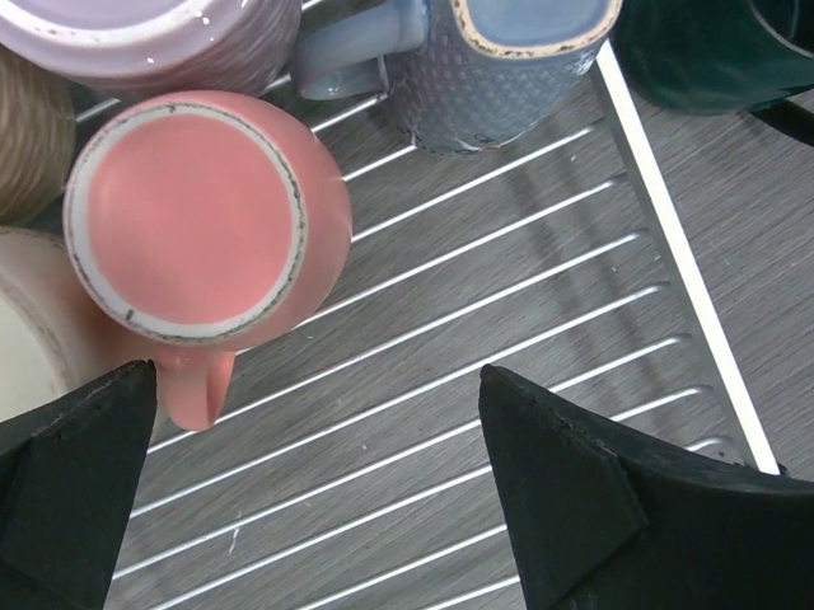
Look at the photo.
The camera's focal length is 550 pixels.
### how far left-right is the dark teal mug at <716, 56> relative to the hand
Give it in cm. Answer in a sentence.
To line the gripper up with the dark teal mug at <716, 56>, it needs to move 14.6 cm to the right.

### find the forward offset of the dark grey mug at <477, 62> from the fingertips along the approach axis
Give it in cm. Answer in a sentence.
Depth-wise, along the approach, the dark grey mug at <477, 62> lies in front of the fingers by 5.5 cm.

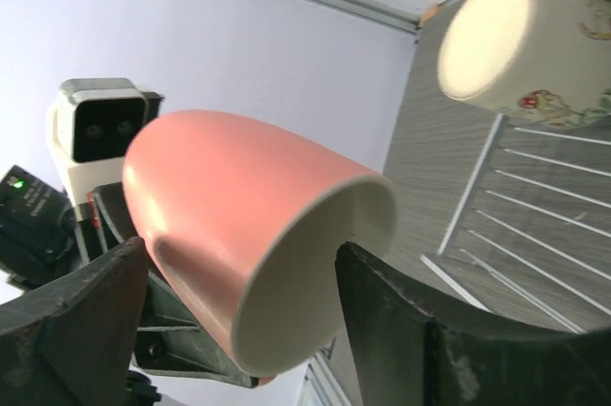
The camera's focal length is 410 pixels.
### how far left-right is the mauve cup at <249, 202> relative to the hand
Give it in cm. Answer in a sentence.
To line the gripper up with the mauve cup at <249, 202>, it needs to move 0.3 cm to the right.

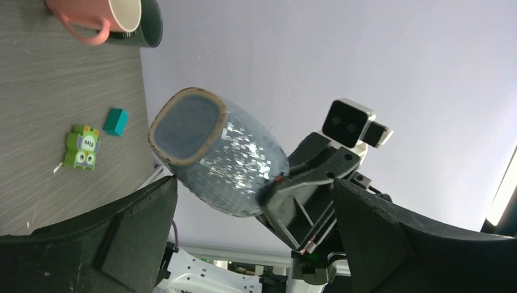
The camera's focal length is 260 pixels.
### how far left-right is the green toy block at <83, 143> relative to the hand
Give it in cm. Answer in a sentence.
To line the gripper up with the green toy block at <83, 143>, it needs to move 28.5 cm to the left.

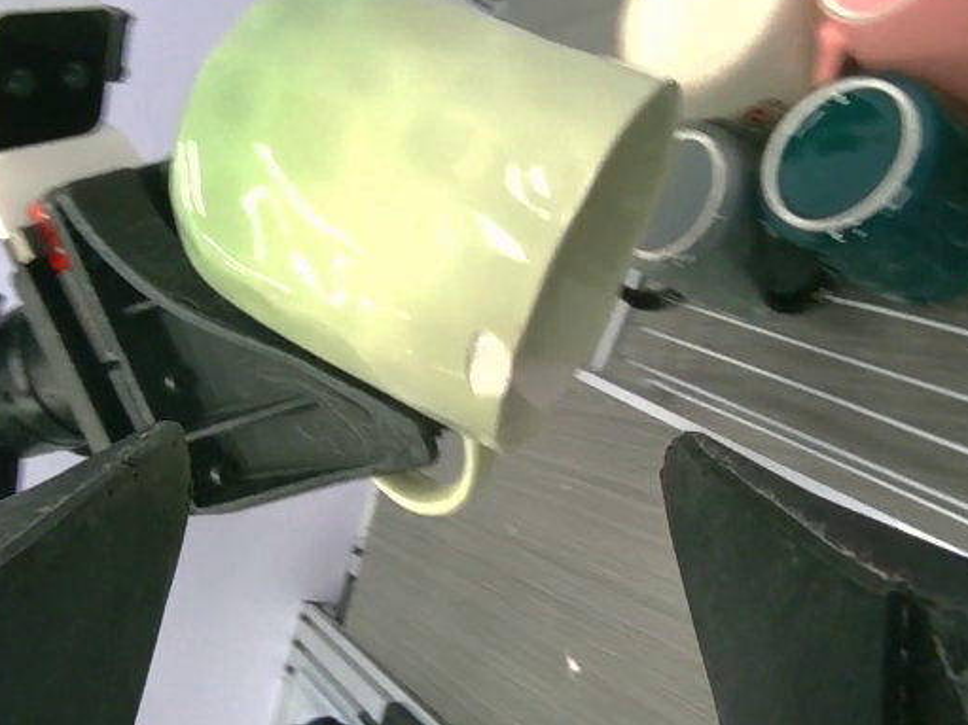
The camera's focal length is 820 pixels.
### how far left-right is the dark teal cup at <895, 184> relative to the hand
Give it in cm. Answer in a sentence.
To line the gripper up with the dark teal cup at <895, 184>, it needs to move 18.6 cm to the right.

